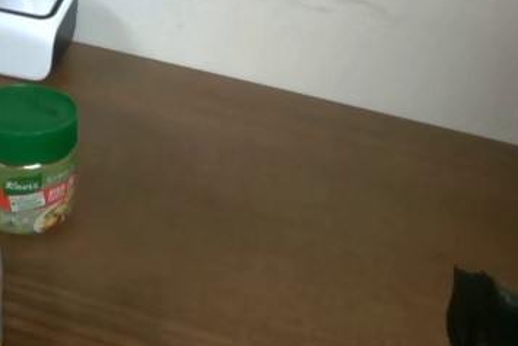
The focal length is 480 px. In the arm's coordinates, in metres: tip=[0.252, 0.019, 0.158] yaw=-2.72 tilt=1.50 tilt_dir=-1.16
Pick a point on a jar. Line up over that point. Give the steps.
Jar: pixel (25, 116)
Where the gripper would land: below the picture
Offset right in the picture ≈ -0.103 m
Offset up in the picture ≈ 0.198 m
Picture right, in the arm's axes = (cos(yaw), sin(yaw)) = (cos(-2.72), sin(-2.72)) = (-0.912, -0.409)
Picture up, in the arm's axes = (-sin(yaw), cos(yaw)) = (0.409, -0.912)
Move = offset right * picture right + offset up * picture up = -0.103 * (-0.912, -0.409) + 0.198 * (0.409, -0.912) = (0.175, -0.138) m
New position = tip + move = (0.252, 0.019) + (0.175, -0.138) = (0.427, -0.119) m
Distance to move = sqrt(0.175^2 + (-0.138)^2) = 0.223 m
Lined up before the move (within 0.02 m)? 0.223 >= 0.02, so no
